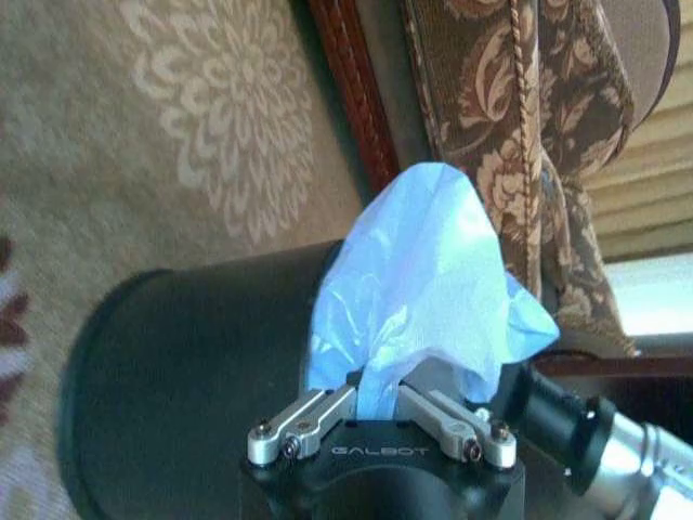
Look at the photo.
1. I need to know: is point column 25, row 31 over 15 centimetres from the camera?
Yes
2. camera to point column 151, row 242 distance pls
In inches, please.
16.7
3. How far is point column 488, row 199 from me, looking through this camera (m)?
0.774
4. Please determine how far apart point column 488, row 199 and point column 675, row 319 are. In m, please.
2.057
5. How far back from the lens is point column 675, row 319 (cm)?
204.4
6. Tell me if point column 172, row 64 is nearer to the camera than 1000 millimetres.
Yes
